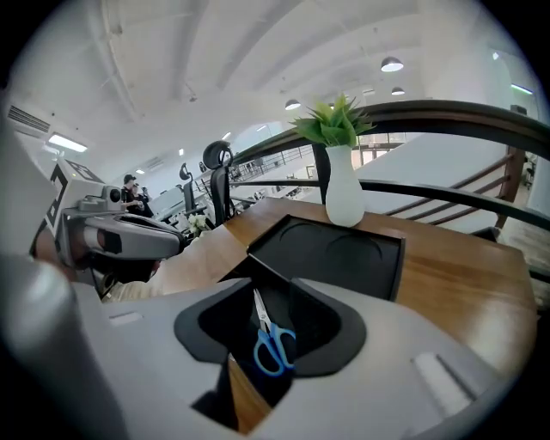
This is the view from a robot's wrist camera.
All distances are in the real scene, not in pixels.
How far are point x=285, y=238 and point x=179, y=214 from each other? ~1942 mm
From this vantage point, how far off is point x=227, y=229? ~531 mm
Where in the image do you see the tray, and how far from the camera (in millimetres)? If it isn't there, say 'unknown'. x=343, y=253, 185 mm
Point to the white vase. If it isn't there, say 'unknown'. x=343, y=194
